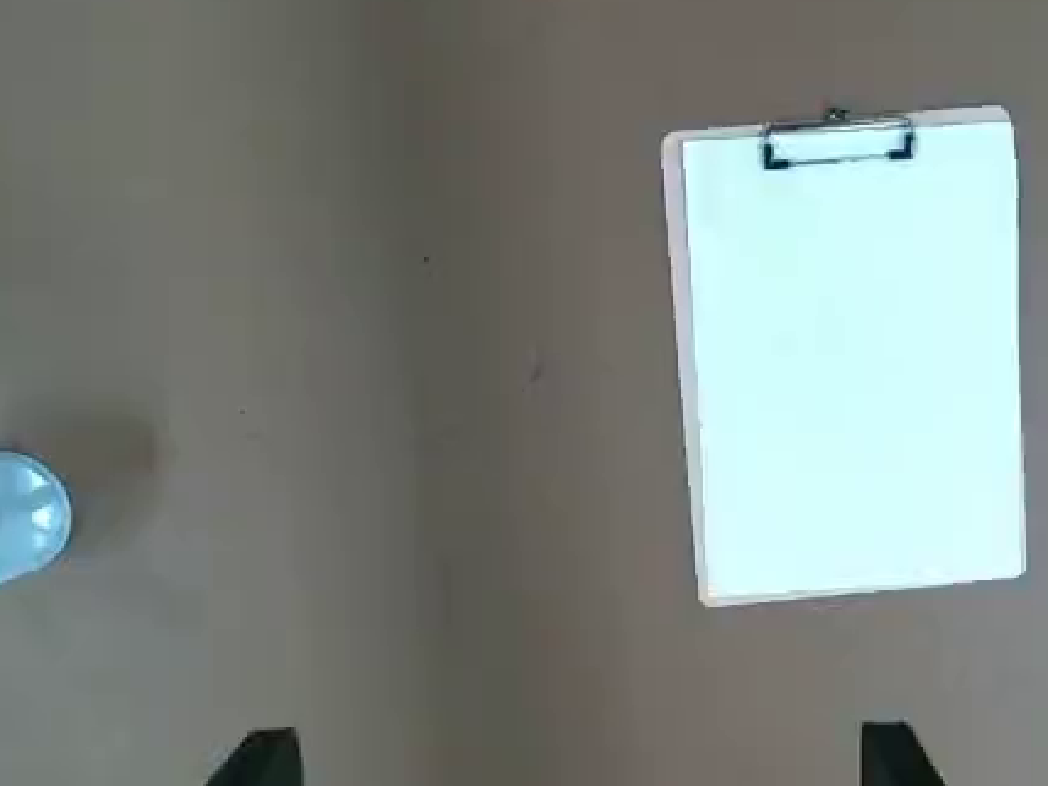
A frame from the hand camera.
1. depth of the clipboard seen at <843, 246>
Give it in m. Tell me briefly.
Seen from the camera, the clipboard seen at <843, 246> lies at a depth of 0.604 m.
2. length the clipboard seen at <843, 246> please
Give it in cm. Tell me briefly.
The span of the clipboard seen at <843, 246> along its longest direction is 31.4 cm.
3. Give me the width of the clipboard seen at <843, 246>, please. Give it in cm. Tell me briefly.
From the image, the width of the clipboard seen at <843, 246> is estimated at 22.0 cm.
